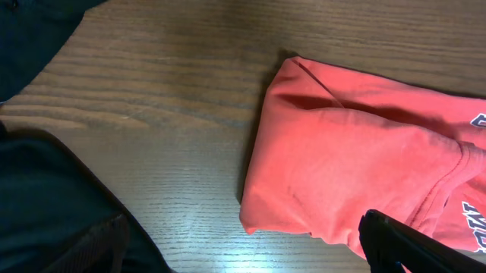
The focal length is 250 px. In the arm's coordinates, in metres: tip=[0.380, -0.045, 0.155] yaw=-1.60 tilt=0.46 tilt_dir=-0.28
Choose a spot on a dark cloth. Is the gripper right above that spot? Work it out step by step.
Dark cloth: pixel (39, 22)
Spot straight below the gripper: (224, 167)
Error right in the picture ≈ -0.170 m
Error up in the picture ≈ 0.135 m
Picture right, in the arm's axes = (cos(yaw), sin(yaw)) = (cos(-1.60), sin(-1.60)) = (-0.029, -1.000)
Picture up, in the arm's axes = (-sin(yaw), cos(yaw)) = (1.000, -0.029)
Move = error right × picture right + error up × picture up = -0.170 × (-0.029, -1.000) + 0.135 × (1.000, -0.029) = (0.140, 0.166) m
New position = tip + move = (0.380, -0.045) + (0.140, 0.166) = (0.520, 0.121) m
Length of the move = √(0.140² + 0.166²) = 0.217 m
Lined up (within 0.02 m)? 0.217 ≥ 0.02, so no
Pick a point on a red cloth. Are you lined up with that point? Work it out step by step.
Red cloth: pixel (370, 143)
Spot straight below the gripper: (224, 167)
Error right in the picture ≈ 0.132 m
Error up in the picture ≈ 0.028 m
Picture right, in the arm's axes = (cos(yaw), sin(yaw)) = (cos(-1.60), sin(-1.60)) = (-0.029, -1.000)
Picture up, in the arm's axes = (-sin(yaw), cos(yaw)) = (1.000, -0.029)
Move = error right × picture right + error up × picture up = 0.132 × (-0.029, -1.000) + 0.028 × (1.000, -0.029) = (0.024, -0.133) m
New position = tip + move = (0.380, -0.045) + (0.024, -0.133) = (0.404, -0.178) m
Length of the move = √(0.024² + (-0.133)²) = 0.135 m
Lined up (within 0.02 m)? 0.135 ≥ 0.02, so no
